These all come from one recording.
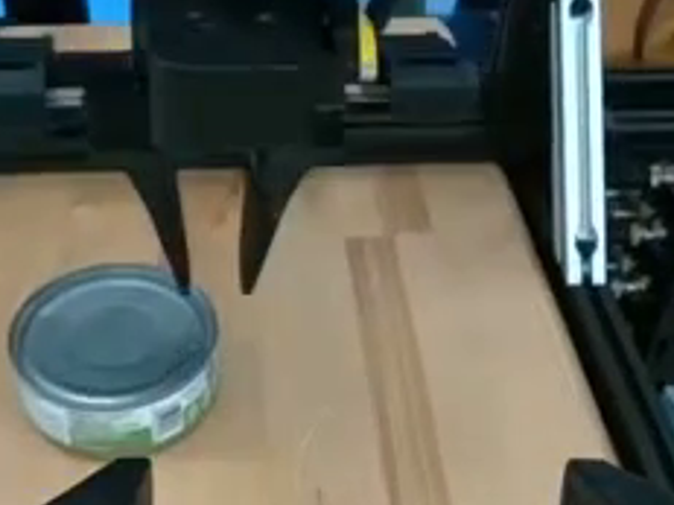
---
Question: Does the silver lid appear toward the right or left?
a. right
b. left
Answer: b.

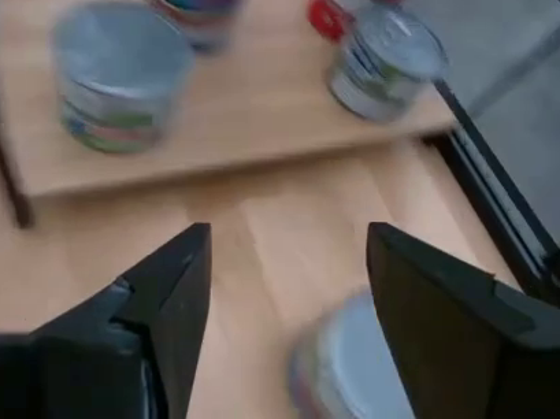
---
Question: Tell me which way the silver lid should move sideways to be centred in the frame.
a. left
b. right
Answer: b.

